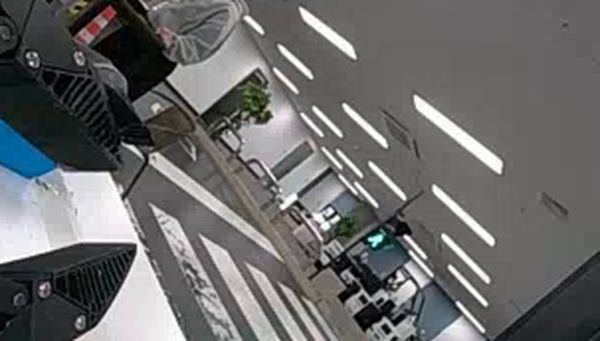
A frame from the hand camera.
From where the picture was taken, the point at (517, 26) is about 2.84 meters away.
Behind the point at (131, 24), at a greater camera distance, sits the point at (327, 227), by 5.03 meters.
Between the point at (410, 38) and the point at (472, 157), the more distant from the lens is the point at (472, 157).
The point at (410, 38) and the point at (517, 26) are 1.29 meters apart.
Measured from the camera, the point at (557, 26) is 2.57 meters away.
